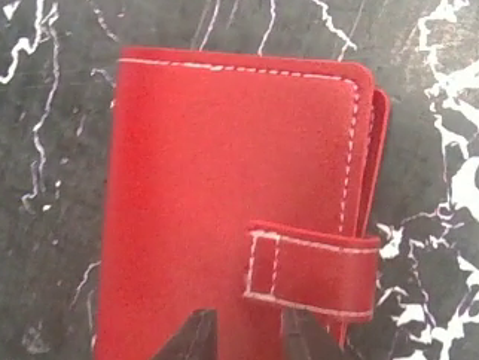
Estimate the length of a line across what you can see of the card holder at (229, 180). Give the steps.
Physical span ≈ 7.7 cm
Edge pixels: (103, 239), (377, 262)
Span in pixels = √((377 − 103)² + (262 − 239)²) = 275 px
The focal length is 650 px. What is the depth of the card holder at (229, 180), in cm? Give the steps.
Depth = focal length × physical span ÷ span in pixels = 650 × 7.7 ÷ 275 = 18.2 cm
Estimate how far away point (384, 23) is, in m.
0.17
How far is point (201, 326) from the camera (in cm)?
12.9
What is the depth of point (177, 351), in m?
0.11
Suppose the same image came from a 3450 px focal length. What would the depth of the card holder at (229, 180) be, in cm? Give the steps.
Depth = focal length × physical span ÷ span in pixels = 3450 × 7.7 ÷ 275 = 96.6 cm
